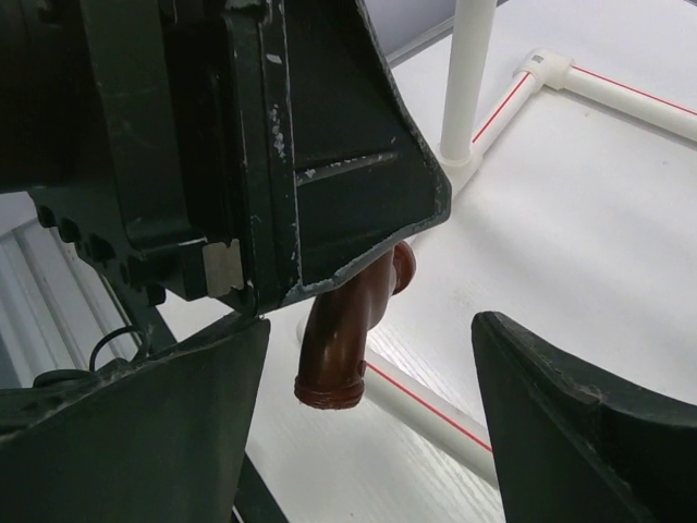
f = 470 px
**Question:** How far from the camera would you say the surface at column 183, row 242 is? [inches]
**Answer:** 2.9in.

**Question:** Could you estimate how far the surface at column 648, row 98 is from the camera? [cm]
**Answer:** 44.7cm.

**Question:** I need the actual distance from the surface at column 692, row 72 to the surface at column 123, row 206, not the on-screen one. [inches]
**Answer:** 24.4in.

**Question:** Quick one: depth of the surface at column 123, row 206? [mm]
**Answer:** 68mm.

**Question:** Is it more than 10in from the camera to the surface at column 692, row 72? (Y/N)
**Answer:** Y.

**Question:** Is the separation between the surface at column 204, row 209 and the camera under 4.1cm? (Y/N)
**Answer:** N.

